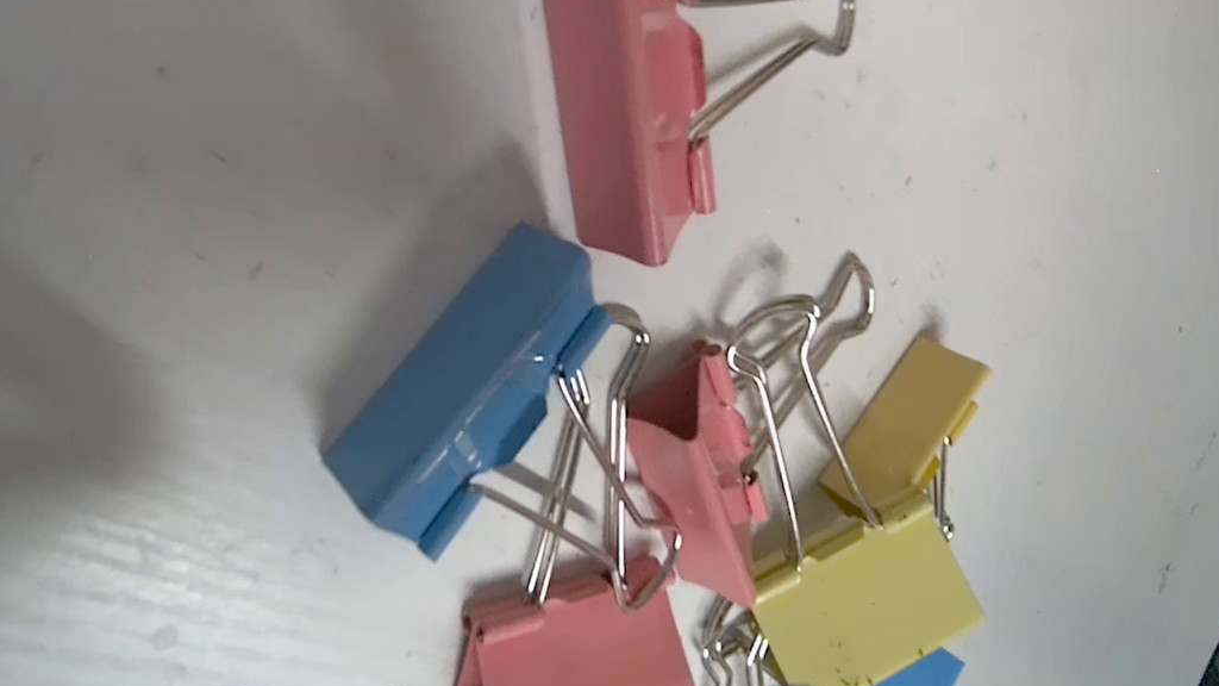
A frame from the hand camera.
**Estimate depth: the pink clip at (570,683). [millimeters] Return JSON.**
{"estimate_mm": 160}

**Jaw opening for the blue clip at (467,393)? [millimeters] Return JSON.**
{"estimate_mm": 25}

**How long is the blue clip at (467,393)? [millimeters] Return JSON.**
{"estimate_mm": 52}

